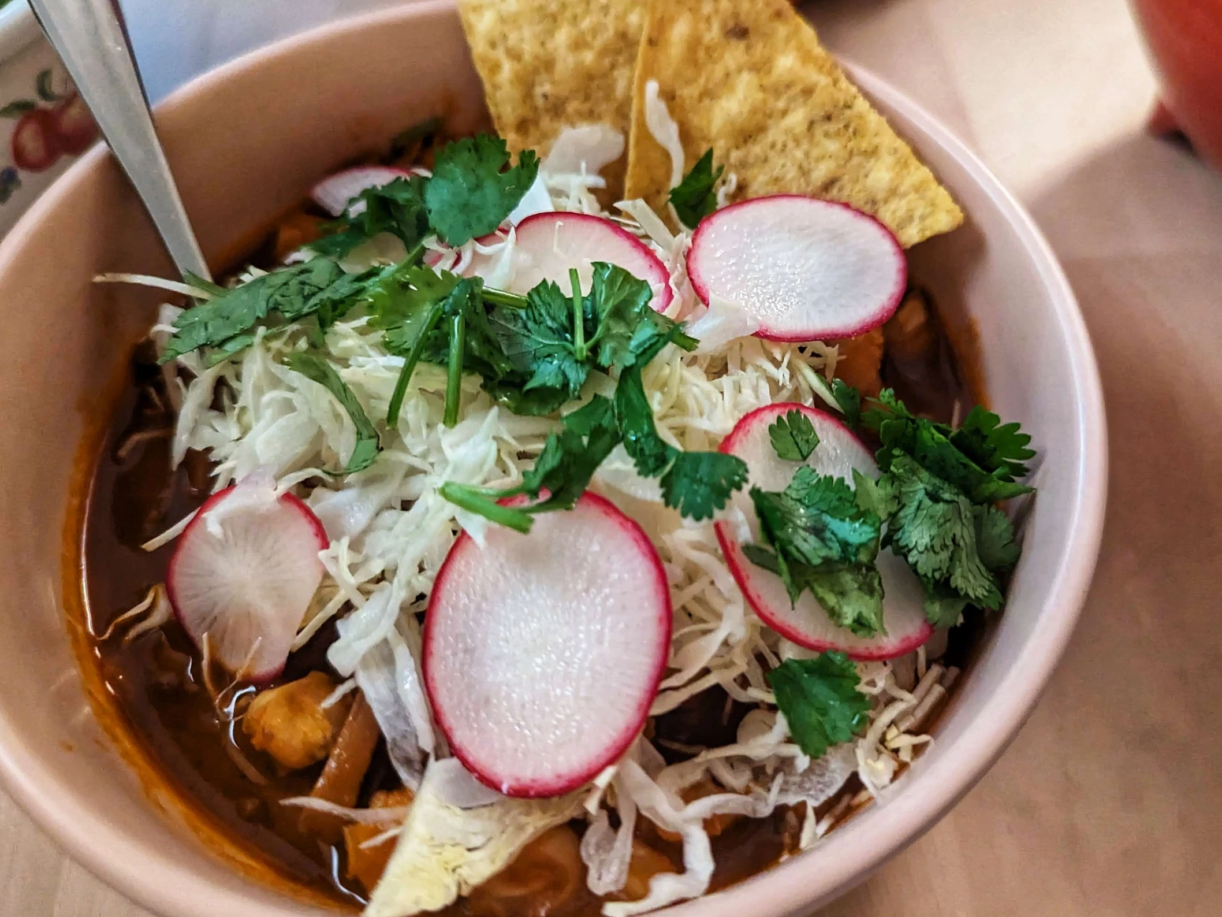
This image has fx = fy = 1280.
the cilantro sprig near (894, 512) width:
4cm
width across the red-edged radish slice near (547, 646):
3cm
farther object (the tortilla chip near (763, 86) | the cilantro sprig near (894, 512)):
the tortilla chip
